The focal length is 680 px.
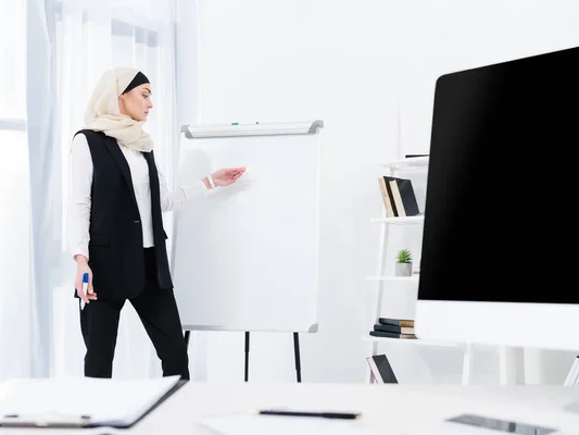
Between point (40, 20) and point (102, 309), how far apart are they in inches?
49.8

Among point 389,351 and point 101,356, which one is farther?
point 389,351

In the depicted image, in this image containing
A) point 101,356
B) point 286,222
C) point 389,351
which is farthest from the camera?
point 389,351

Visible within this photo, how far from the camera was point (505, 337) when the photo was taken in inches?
28.2

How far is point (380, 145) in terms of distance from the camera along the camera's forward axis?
3.44 m

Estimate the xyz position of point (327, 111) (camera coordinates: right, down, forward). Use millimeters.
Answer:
(200, -557, 3577)

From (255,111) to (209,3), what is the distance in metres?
0.70

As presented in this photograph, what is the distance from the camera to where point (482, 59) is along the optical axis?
321cm

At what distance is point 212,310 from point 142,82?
3.12ft

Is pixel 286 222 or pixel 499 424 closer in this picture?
pixel 499 424

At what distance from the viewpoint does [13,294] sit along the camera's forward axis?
2621 millimetres

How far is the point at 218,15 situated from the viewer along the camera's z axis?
384 cm

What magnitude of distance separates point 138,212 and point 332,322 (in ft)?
4.61

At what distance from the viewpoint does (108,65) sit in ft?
10.3

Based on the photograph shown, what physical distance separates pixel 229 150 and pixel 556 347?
7.63 feet

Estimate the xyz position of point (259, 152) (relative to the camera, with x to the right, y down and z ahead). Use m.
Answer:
(-0.13, -0.27, 2.86)

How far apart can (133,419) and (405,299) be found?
2.75 metres

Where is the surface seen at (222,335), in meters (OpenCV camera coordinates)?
(-0.37, 0.64, 3.71)

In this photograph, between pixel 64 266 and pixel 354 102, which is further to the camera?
pixel 354 102

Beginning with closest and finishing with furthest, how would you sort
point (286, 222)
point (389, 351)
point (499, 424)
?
point (499, 424)
point (286, 222)
point (389, 351)

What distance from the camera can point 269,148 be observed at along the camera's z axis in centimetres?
285

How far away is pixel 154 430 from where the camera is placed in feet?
2.15

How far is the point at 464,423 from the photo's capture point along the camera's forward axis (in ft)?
2.14
